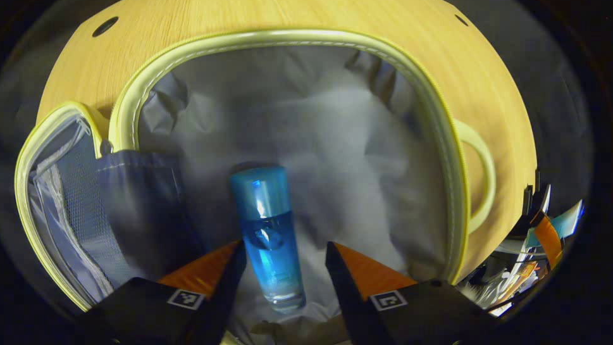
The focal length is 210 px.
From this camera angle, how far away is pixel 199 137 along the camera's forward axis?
0.489ft

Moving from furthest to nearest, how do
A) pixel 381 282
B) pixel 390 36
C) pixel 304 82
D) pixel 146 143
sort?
pixel 390 36 → pixel 304 82 → pixel 146 143 → pixel 381 282

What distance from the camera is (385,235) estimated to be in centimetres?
19.8

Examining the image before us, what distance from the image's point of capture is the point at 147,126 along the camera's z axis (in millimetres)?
120

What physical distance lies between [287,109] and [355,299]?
0.165 metres

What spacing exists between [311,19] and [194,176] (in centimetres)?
25.2

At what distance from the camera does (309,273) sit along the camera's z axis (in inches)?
7.12

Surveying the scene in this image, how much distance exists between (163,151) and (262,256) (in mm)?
122

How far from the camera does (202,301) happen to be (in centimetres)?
6.1

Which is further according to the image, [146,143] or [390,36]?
[390,36]

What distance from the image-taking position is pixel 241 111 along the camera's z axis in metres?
0.157

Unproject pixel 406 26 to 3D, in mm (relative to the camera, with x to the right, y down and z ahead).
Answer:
(179, -270, 223)

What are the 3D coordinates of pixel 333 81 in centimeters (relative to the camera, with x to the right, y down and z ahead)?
(2.6, -9.0, 16.1)

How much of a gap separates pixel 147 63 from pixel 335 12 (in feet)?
0.822

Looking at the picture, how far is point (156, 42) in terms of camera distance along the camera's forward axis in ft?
0.481

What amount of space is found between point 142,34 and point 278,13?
0.191 m

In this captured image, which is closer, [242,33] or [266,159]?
[242,33]

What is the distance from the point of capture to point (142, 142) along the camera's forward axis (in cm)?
11.8

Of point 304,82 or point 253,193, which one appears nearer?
point 253,193

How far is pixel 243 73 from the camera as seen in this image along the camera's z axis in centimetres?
13.9

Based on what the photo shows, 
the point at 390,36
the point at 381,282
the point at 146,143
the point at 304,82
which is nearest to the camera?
the point at 381,282

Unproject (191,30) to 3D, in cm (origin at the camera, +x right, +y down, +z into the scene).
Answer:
(-13.5, -19.6, 15.7)

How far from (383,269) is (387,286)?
2.0cm
